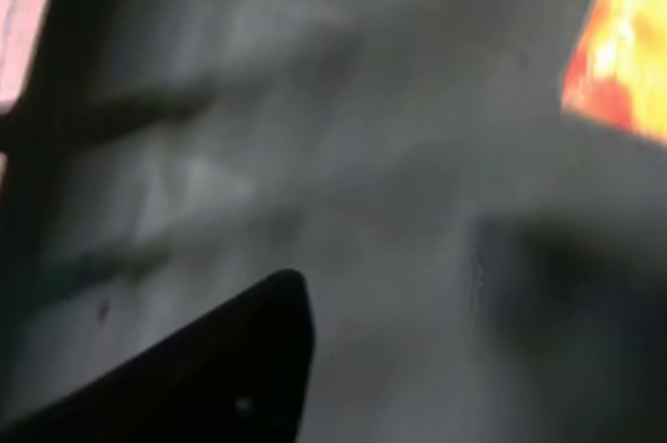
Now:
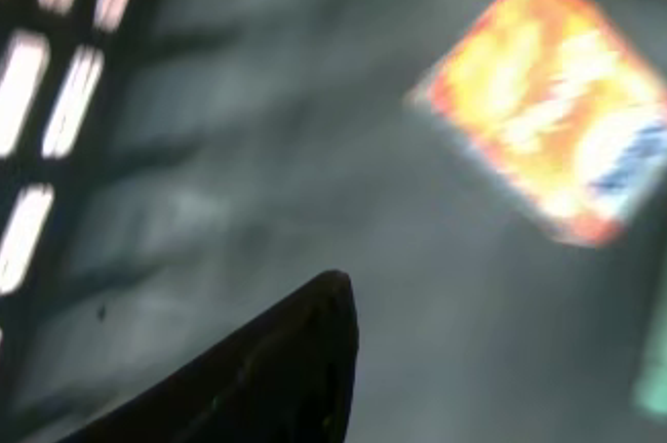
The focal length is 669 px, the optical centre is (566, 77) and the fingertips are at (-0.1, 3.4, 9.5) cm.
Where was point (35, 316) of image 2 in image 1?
[15, 312]
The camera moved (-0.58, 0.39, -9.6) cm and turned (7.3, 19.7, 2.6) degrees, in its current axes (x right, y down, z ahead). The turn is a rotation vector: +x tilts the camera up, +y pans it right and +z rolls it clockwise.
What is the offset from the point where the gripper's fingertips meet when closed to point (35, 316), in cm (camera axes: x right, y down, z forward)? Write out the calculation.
In image 1: (15, 312)
Lens distortion: small
With the camera's turn undone = (15, 312) rotated by (-7.3, -19.7, -2.6) degrees = (-617, 621)
Shift in x = -617 - 35 = -652 px
Pixels from centre = -617 - 566 = -1183 px
Depth = (focal length * move right - pixels from centre * move ahead) / shift = (669 * (-0.58) - (-1183) * (-9.6)) / (-652) = (-388.02 - 11356.8) / (-652) = -11744.82 / (-652) = 18.0 cm
Right of the camera: about -14.5 cm
Down from the camera: about 6.6 cm
From the fingertips = (right, down, depth) - fingertips = (-14.5, 6.6, 18.0) - (-0.1, 3.4, 9.5) = (-14.4, 3.2, 8.5) cm
Between the fingers? no
